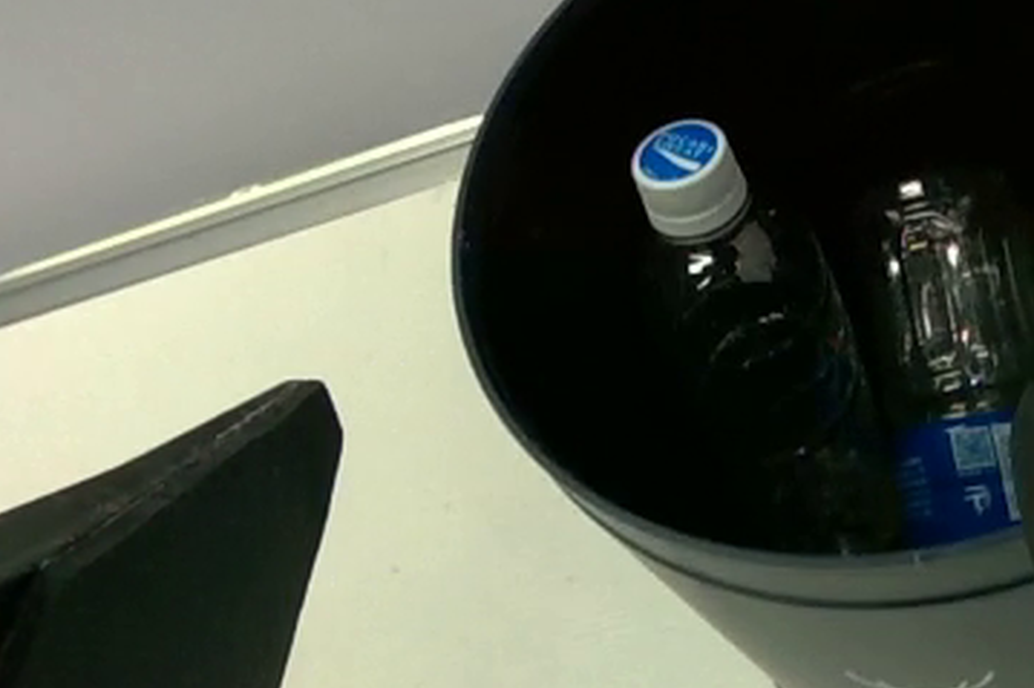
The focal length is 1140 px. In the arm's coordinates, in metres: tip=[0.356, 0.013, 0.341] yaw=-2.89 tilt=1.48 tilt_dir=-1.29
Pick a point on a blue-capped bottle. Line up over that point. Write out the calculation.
Blue-capped bottle: pixel (750, 352)
Going straight down, the gripper lands at: (876, 659)
Error right in the image ≈ -0.040 m
Error up in the image ≈ 0.113 m
Image right, in the arm's axes = (cos(yaw), sin(yaw)) = (cos(-2.89), sin(-2.89)) = (-0.969, -0.249)
Image up, in the arm's axes = (-sin(yaw), cos(yaw)) = (0.249, -0.969)
Move = error right · image right + error up · image up = -0.040 · (-0.969, -0.249) + 0.113 · (0.249, -0.969) = (0.067, -0.100) m
Target = tip + move = (0.356, 0.013) + (0.067, -0.100) = (0.423, -0.087) m
Distance to move = √(0.067² + (-0.100)²) = 0.120 m
Lined up before the move (within 0.02 m)? 0.120 ≥ 0.02, so no
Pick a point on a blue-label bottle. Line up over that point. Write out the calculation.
Blue-label bottle: pixel (951, 381)
Going straight down, the gripper lands at: (876, 659)
Error right in the image ≈ 0.014 m
Error up in the image ≈ 0.127 m
Image right, in the arm's axes = (cos(yaw), sin(yaw)) = (cos(-2.89), sin(-2.89)) = (-0.969, -0.249)
Image up, in the arm's axes = (-sin(yaw), cos(yaw)) = (0.249, -0.969)
Move = error right · image right + error up · image up = 0.014 · (-0.969, -0.249) + 0.127 · (0.249, -0.969) = (0.018, -0.127) m
Target = tip + move = (0.356, 0.013) + (0.018, -0.127) = (0.374, -0.114) m
Distance to move = √(0.018² + (-0.127)²) = 0.128 m
Lined up before the move (within 0.02 m)? 0.128 ≥ 0.02, so no
